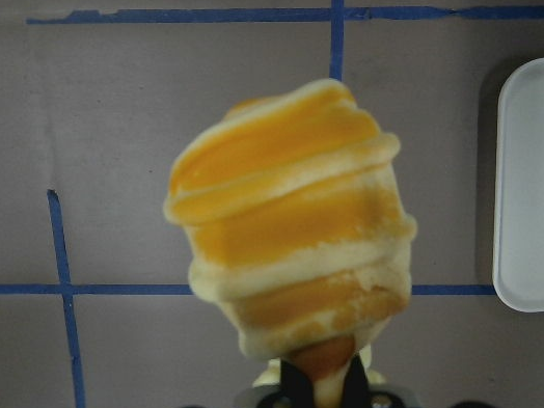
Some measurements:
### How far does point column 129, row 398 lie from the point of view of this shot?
48.0 centimetres

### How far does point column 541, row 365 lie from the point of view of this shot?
45.8 centimetres

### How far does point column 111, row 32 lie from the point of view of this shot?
38.1 centimetres

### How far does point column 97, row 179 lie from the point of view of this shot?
41.8 centimetres

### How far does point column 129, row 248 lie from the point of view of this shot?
43.6 centimetres

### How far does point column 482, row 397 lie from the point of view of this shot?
47.0 centimetres

